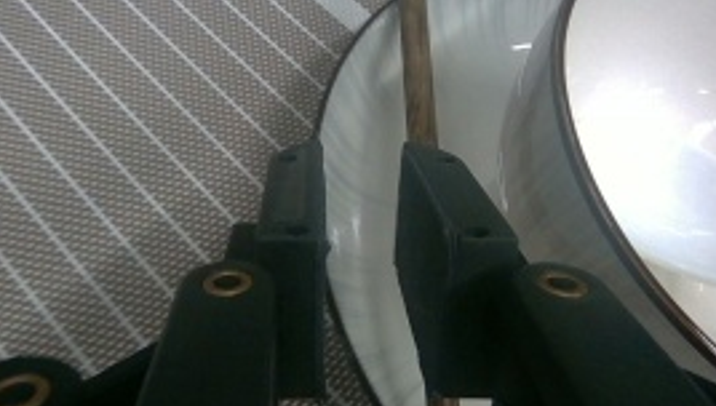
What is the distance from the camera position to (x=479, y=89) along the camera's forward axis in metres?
0.179

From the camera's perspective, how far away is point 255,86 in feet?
0.575

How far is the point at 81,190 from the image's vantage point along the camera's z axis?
15.0 cm

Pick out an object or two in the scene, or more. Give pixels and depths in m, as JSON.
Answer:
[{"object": "plate", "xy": [450, 25], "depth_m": 0.176}, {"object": "wooden chopstick", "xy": [415, 54], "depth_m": 0.151}, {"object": "bowl", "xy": [701, 121], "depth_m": 0.149}]

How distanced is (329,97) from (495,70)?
0.222ft

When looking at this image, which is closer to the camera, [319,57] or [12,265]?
[12,265]

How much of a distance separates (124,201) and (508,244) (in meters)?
0.111

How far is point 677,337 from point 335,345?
80mm

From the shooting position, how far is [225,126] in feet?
0.549

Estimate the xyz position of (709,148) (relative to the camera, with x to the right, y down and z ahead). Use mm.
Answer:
(86, -14, 150)

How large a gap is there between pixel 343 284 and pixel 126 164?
75 millimetres

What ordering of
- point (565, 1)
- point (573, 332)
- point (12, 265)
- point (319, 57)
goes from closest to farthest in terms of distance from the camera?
point (573, 332) < point (565, 1) < point (12, 265) < point (319, 57)

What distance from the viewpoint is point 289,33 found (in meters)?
0.186

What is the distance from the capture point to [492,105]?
0.587 ft

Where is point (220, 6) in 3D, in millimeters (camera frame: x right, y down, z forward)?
(-46, -65, 185)

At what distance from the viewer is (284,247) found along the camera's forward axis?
7.7cm

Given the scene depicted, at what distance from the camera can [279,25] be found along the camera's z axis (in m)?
0.187

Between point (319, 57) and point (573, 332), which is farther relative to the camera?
point (319, 57)
